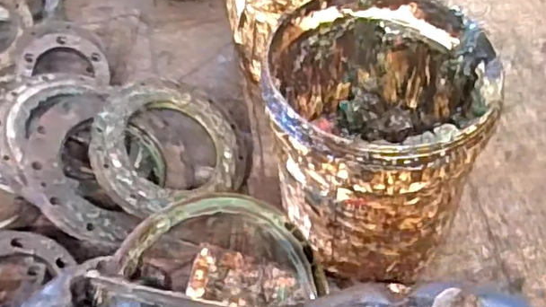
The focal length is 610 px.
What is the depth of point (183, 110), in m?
0.973
